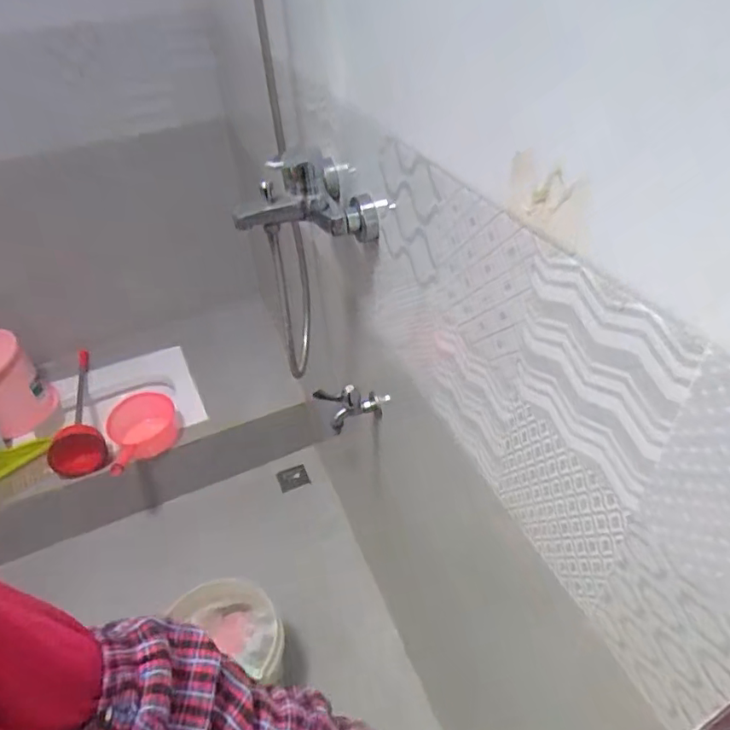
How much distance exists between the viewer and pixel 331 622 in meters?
1.602

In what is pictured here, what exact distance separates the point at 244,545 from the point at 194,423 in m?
0.408

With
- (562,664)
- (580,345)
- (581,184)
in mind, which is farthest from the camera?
(562,664)

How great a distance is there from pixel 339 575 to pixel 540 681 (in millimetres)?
612

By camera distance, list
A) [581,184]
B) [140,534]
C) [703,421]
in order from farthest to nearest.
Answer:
1. [140,534]
2. [581,184]
3. [703,421]

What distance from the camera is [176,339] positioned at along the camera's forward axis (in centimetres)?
202.7

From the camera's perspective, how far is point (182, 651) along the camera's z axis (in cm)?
35.8

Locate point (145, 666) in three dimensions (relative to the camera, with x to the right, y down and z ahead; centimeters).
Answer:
(-13.1, 18.1, 32.6)

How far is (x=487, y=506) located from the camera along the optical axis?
1.575 metres

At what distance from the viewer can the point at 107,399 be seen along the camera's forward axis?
1714 mm

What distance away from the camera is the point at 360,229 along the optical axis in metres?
0.708

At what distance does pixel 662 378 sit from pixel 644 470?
0.073m

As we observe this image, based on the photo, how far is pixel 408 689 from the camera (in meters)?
1.495

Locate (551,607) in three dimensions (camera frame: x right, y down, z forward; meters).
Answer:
(0.504, 0.656, 1.473)

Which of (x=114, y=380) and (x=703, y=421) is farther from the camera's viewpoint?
(x=114, y=380)

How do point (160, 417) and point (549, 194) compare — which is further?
point (160, 417)

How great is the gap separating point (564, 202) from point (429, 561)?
1.425 metres

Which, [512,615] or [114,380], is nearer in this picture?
[512,615]

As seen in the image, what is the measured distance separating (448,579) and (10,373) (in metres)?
1.345

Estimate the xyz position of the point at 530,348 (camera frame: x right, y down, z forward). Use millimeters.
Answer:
(137, -14, 453)

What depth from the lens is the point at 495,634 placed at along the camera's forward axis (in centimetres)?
149.9

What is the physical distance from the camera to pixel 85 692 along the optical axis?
289mm

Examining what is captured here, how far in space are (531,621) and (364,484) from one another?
1.948ft
